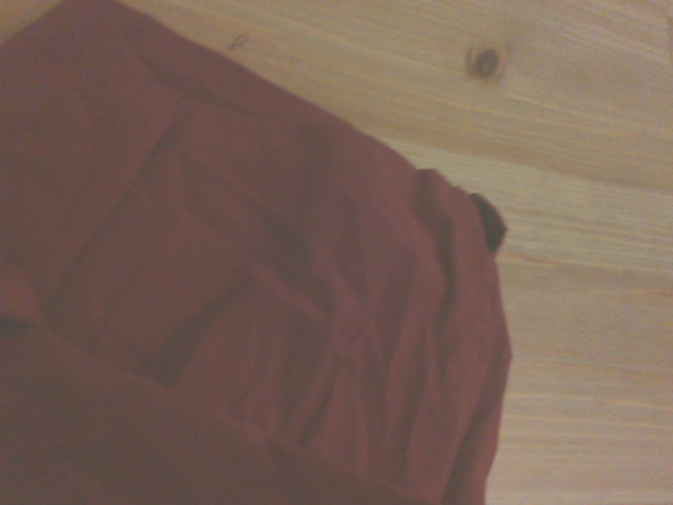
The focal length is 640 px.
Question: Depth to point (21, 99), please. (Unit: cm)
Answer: 23.4 cm.

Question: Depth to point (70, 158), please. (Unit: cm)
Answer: 23.8 cm.

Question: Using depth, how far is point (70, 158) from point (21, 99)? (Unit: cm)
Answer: 2.7 cm.

